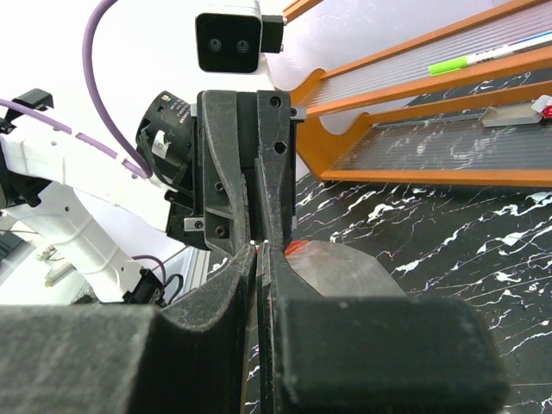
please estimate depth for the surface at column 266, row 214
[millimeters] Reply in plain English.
Looks like 174 mm.

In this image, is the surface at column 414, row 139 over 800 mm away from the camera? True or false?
False

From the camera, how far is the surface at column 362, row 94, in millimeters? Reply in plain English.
Approximately 442 mm.

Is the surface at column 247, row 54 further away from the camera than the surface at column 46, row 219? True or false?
False

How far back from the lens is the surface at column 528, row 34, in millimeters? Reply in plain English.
The surface at column 528, row 34 sits about 312 mm away.

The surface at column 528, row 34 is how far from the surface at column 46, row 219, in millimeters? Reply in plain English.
The distance is about 563 mm.

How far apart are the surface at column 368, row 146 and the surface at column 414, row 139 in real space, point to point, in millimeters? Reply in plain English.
They're about 95 mm apart.

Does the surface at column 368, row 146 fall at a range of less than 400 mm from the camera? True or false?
False

